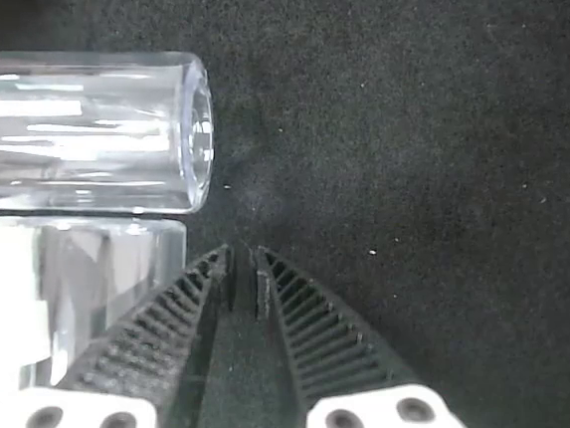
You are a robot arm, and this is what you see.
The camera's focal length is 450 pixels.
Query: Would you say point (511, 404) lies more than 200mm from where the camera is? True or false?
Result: False
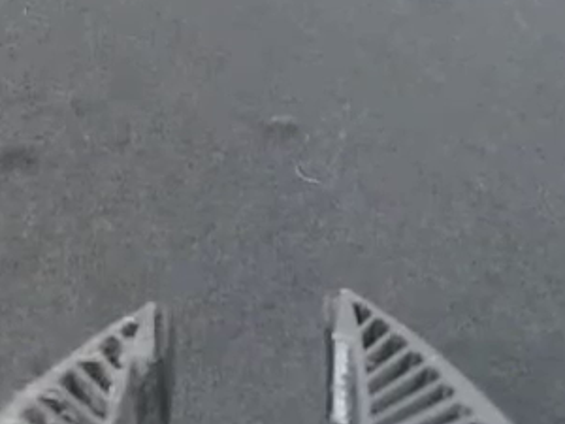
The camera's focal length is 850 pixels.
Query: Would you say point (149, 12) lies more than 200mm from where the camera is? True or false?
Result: True
